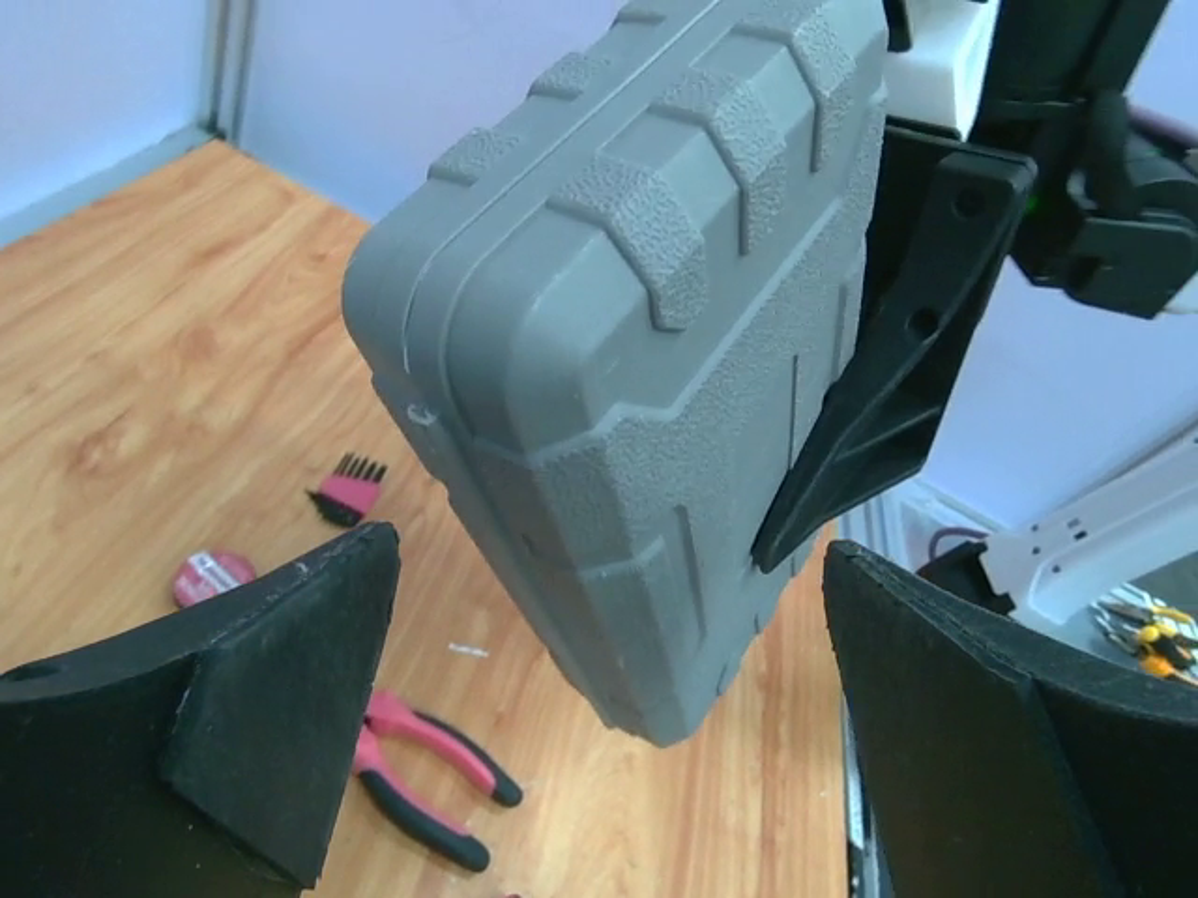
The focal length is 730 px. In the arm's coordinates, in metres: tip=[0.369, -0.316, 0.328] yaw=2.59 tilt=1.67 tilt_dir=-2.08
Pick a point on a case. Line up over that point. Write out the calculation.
Case: at (601, 318)
Where the gripper would land: (606, 546)
Gap right in the picture ≈ -0.026 m
Gap up in the picture ≈ -0.016 m, ignoring height (the point only appears above the landing spot because of the viewpoint)
Picture right, in the arm's axes = (cos(yaw), sin(yaw)) = (cos(2.59), sin(2.59)) = (-0.852, 0.524)
Picture up, in the arm's axes = (-sin(yaw), cos(yaw)) = (-0.524, -0.852)
Move = gap right × picture right + gap up × picture up = -0.026 × (-0.852, 0.524) + (-0.016) × (-0.524, -0.852) = (0.031, 0.000) m
Target = tip + move = (0.369, -0.316) + (0.031, 0.000) = (0.400, -0.316) m
Distance to move = √(0.031² + 0.000²) = 0.031 m
Lined up before moving (within 0.02 m)? 0.031 ≥ 0.02, so no
